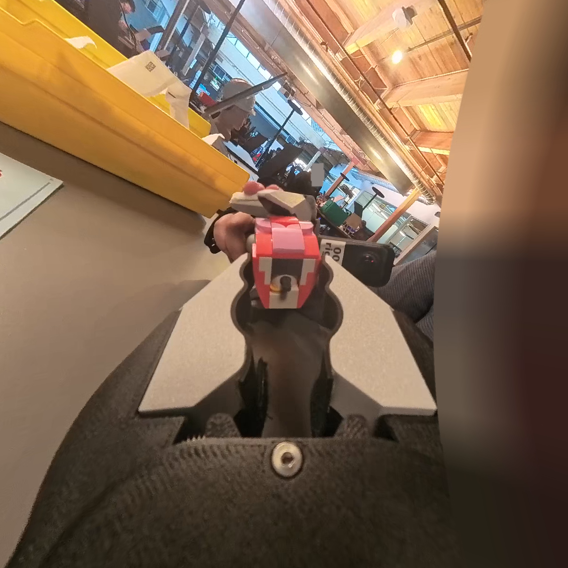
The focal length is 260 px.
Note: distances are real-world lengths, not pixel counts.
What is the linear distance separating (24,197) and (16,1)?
32.7 centimetres

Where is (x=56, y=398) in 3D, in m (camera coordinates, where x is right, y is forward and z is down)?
(-0.104, 0.121, 0.052)

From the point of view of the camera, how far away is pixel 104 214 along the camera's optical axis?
0.845 ft

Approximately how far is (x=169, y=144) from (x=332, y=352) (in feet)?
1.169

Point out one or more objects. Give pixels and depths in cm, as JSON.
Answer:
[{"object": "worktop", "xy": [82, 259], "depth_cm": 19.6}]

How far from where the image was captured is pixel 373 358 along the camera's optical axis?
75 mm

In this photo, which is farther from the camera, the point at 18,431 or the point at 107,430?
the point at 18,431

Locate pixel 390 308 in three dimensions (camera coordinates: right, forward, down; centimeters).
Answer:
(4.0, 9.4, 0.9)

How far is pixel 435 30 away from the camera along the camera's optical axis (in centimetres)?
343.7

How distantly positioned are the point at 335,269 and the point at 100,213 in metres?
0.251

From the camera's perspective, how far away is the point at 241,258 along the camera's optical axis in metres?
0.125

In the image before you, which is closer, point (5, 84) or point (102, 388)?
point (102, 388)

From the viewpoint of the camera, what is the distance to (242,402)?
0.073 meters

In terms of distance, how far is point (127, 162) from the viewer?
32.8 cm

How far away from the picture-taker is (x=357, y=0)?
4029 mm

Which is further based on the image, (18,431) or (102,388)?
(18,431)

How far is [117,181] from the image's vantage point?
32.9 cm

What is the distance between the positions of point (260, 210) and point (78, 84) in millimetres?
238
